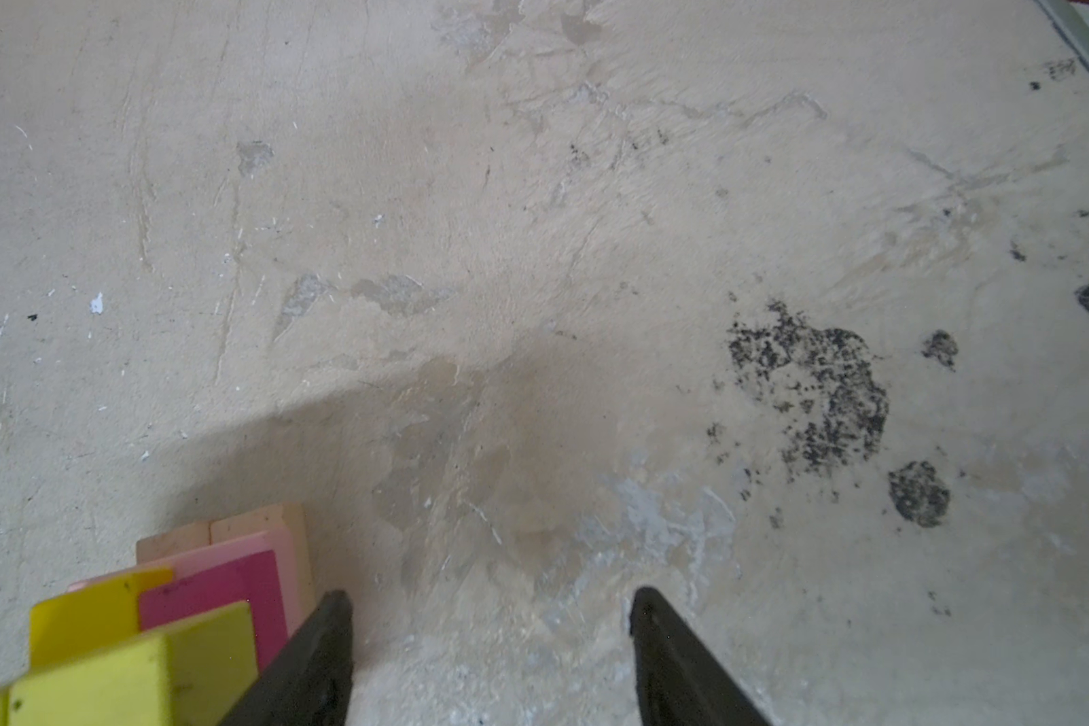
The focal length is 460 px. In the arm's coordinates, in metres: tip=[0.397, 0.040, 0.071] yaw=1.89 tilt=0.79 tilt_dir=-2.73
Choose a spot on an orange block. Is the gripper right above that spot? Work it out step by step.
Orange block: pixel (188, 538)
Where the gripper would land: (500, 581)
Gap right in the picture: about -0.099 m
Gap up in the picture: about 0.014 m
Picture right, in the arm's axes = (cos(yaw), sin(yaw)) = (cos(1.89), sin(1.89)) = (-0.314, 0.949)
Picture up, in the arm's axes = (-sin(yaw), cos(yaw)) = (-0.949, -0.314)
Move = gap right * picture right + gap up * picture up = -0.099 * (-0.314, 0.949) + 0.014 * (-0.949, -0.314) = (0.018, -0.098) m
New position = tip + move = (0.397, 0.040) + (0.018, -0.098) = (0.415, -0.058) m
Distance to move = sqrt(0.018^2 + (-0.098)^2) = 0.100 m
Lined up (within 0.02 m)? 0.100 >= 0.02, so no
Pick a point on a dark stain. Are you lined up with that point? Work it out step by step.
Dark stain: pixel (918, 495)
Where the gripper would land: (500, 581)
Gap right in the picture: about 0.134 m
Gap up in the picture: about 0.024 m
Picture right, in the arm's axes = (cos(yaw), sin(yaw)) = (cos(1.89), sin(1.89)) = (-0.314, 0.949)
Picture up, in the arm's axes = (-sin(yaw), cos(yaw)) = (-0.949, -0.314)
Move = gap right * picture right + gap up * picture up = 0.134 * (-0.314, 0.949) + 0.024 * (-0.949, -0.314) = (-0.065, 0.120) m
New position = tip + move = (0.397, 0.040) + (-0.065, 0.120) = (0.332, 0.160) m
Distance to move = sqrt((-0.065)^2 + 0.120^2) = 0.136 m
Lined up (within 0.02 m)? 0.136 >= 0.02, so no
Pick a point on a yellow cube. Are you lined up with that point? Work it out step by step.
Yellow cube: pixel (130, 705)
Where the gripper would land: (500, 581)
Gap right in the picture: about -0.061 m
Gap up in the picture: about -0.010 m
Picture right, in the arm's axes = (cos(yaw), sin(yaw)) = (cos(1.89), sin(1.89)) = (-0.314, 0.949)
Picture up, in the arm's axes = (-sin(yaw), cos(yaw)) = (-0.949, -0.314)
Move = gap right * picture right + gap up * picture up = -0.061 * (-0.314, 0.949) + (-0.010) * (-0.949, -0.314) = (0.029, -0.055) m
New position = tip + move = (0.397, 0.040) + (0.029, -0.055) = (0.426, -0.015) m
Distance to move = sqrt(0.029^2 + (-0.055)^2) = 0.062 m
Lined up (within 0.02 m)? 0.062 >= 0.02, so no
